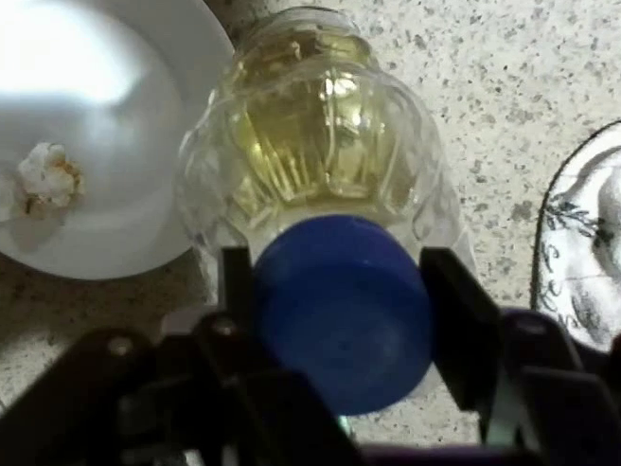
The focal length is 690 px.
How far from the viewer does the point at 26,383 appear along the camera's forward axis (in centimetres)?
51.9

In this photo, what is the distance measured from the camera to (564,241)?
474 millimetres

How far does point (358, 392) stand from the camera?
159 mm

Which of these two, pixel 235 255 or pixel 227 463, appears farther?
pixel 235 255

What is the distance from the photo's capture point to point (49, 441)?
91mm

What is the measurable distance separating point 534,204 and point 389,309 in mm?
345

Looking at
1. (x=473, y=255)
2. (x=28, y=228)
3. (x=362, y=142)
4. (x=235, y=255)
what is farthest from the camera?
(x=473, y=255)

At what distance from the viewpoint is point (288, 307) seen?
154 mm

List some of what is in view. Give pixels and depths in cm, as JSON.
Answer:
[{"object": "blue cap", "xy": [344, 322], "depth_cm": 15.4}]

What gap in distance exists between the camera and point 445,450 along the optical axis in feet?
0.333

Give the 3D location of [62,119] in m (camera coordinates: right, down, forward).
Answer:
(-0.161, -0.074, 0.432)

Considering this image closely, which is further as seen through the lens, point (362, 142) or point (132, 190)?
point (132, 190)

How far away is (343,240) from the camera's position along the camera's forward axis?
15.8 cm

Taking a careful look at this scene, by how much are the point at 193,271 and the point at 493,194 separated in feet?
0.677

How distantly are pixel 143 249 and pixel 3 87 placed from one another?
0.460 ft

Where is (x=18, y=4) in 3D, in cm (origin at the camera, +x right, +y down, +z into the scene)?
(-17.7, -13.9, 39.8)

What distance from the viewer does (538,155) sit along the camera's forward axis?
1.512 feet

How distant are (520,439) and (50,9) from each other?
388 millimetres
